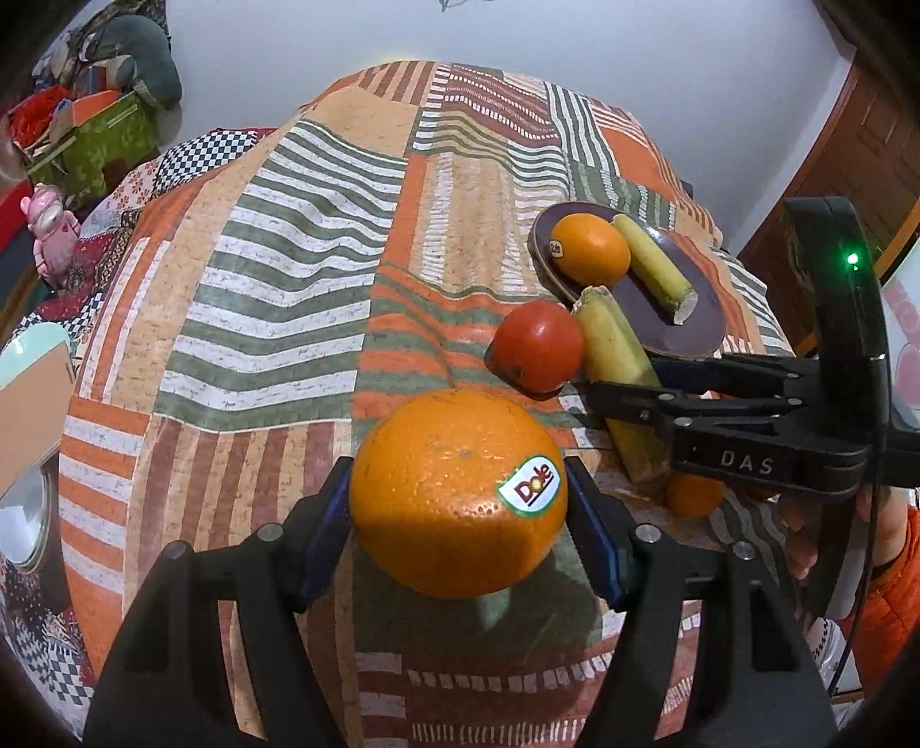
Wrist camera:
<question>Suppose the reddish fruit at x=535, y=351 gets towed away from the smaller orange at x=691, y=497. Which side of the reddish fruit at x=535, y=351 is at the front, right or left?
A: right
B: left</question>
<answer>B</answer>
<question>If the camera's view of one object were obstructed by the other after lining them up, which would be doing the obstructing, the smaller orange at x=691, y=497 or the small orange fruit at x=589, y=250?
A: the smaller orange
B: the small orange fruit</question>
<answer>A</answer>
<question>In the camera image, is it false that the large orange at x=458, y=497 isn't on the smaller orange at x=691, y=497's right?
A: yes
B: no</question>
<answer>B</answer>
